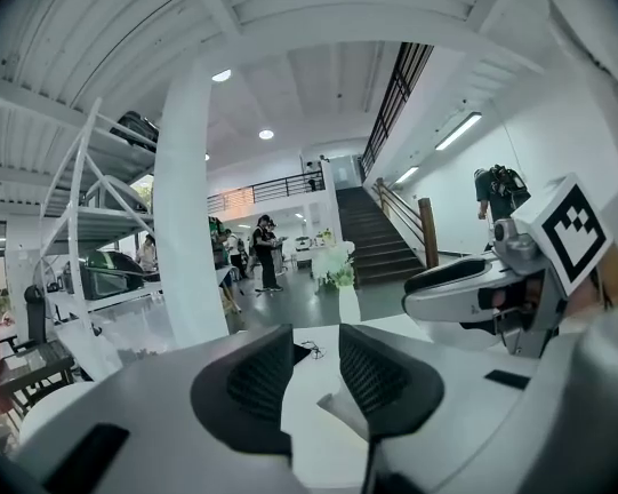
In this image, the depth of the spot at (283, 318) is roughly 2.09 m.
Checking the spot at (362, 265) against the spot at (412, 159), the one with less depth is the spot at (362, 265).
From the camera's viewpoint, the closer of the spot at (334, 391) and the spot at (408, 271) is the spot at (334, 391).
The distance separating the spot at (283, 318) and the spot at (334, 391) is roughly 1.84 m.
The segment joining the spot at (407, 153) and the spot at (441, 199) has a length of 1.30 m.
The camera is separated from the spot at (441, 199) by 3.26 m.
